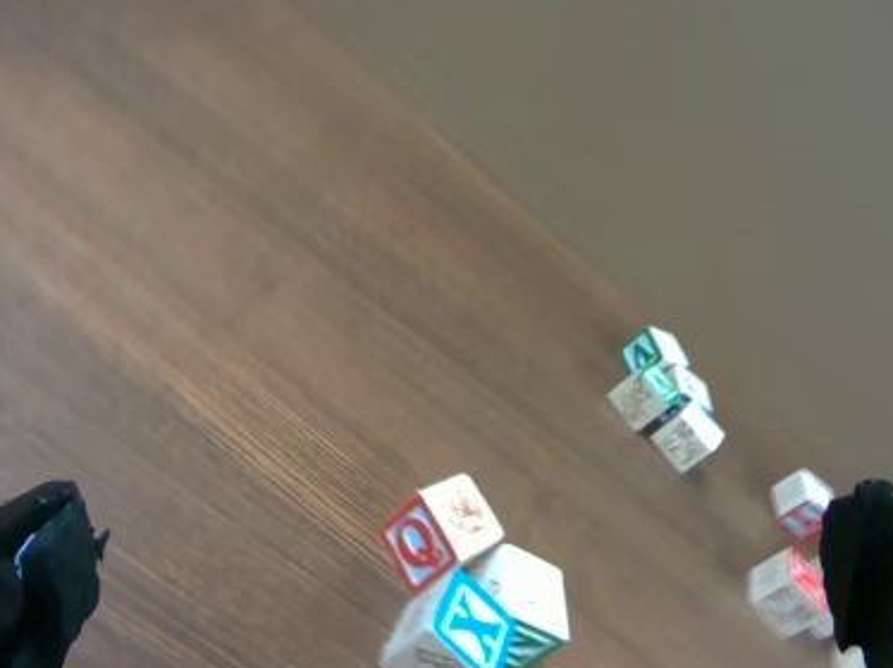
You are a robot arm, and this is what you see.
| depth at the blue-faced cube at (452, 638) | 25.4 cm |
| the horse cube at (440, 530) physical width | 4.0 cm |
| the pale cube at (691, 437) camera distance | 48.7 cm |
